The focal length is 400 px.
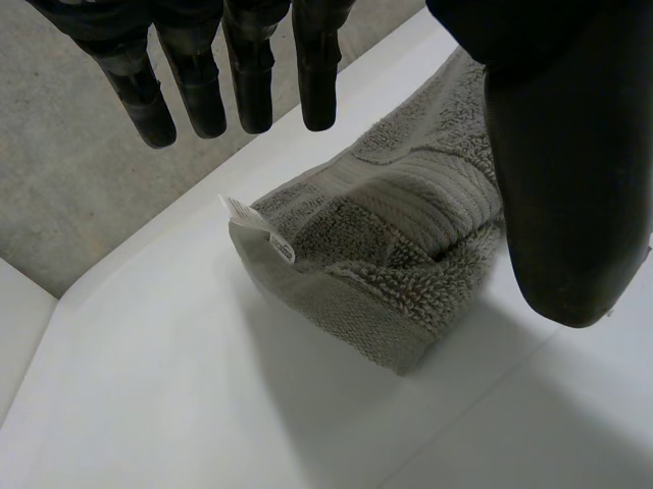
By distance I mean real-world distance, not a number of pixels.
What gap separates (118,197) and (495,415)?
0.573 m

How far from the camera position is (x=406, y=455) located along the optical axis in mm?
124

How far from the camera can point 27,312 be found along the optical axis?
1.581ft

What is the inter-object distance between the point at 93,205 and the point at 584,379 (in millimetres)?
600

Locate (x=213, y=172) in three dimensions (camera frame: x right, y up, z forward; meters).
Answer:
(-0.166, 0.110, 0.585)

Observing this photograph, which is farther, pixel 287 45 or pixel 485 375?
pixel 287 45

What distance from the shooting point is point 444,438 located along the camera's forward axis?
122 millimetres

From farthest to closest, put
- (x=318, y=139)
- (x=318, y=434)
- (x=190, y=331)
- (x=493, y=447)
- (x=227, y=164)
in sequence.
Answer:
1. (x=227, y=164)
2. (x=318, y=139)
3. (x=190, y=331)
4. (x=318, y=434)
5. (x=493, y=447)

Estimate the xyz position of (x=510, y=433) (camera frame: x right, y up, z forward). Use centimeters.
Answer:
(5.2, -5.3, 11.3)

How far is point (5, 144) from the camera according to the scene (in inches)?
19.39

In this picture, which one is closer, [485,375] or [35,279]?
[485,375]

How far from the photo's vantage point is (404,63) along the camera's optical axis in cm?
46.8

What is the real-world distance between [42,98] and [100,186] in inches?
4.85

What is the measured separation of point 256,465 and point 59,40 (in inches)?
21.74

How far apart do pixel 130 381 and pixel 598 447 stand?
0.262 meters

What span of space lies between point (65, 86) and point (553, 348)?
59.2 cm

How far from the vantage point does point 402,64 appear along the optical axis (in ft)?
1.542

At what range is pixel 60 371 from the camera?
1.155ft

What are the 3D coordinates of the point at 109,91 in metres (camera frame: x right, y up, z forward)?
(-0.282, 0.204, 0.515)

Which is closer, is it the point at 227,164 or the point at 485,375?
the point at 485,375

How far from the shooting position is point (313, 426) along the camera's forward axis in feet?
0.502

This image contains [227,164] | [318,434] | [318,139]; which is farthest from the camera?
[227,164]

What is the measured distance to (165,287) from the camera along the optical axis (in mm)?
355
